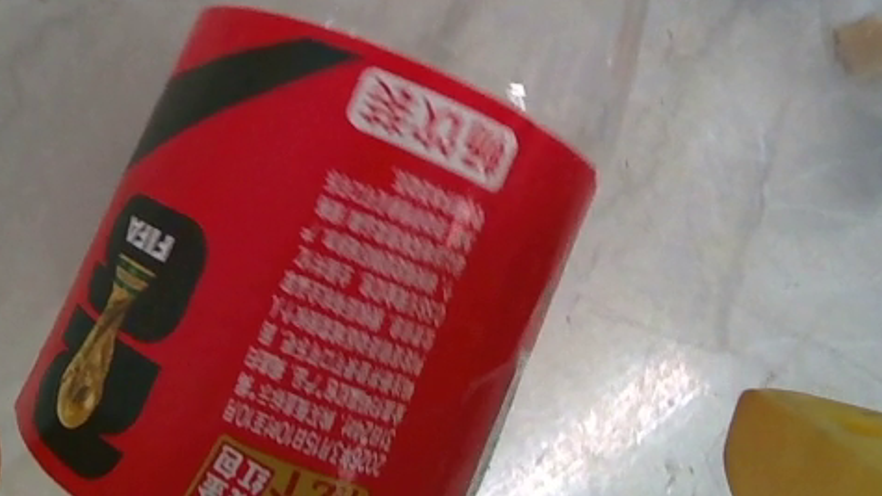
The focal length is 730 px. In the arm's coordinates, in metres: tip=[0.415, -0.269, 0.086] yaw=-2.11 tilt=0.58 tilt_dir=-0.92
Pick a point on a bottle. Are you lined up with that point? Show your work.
Bottle: at (273, 381)
Where the gripper would land: (361, 432)
Gap right in the image: about -0.013 m
Gap up in the image: about 0.010 m
Image right, in the arm's axes = (cos(yaw), sin(yaw)) = (cos(-2.11), sin(-2.11)) = (-0.513, -0.858)
Image up, in the arm's axes = (-sin(yaw), cos(yaw)) = (0.858, -0.513)
Move = gap right * image right + gap up * image up = -0.013 * (-0.513, -0.858) + 0.010 * (0.858, -0.513) = (0.015, 0.006) m
Goal = tip + move = (0.415, -0.269) + (0.015, 0.006) = (0.430, -0.263) m
Length of the move = sqrt(0.015^2 + 0.006^2) = 0.016 m
Lined up (within 0.02 m)? 0.016 < 0.02, so yes
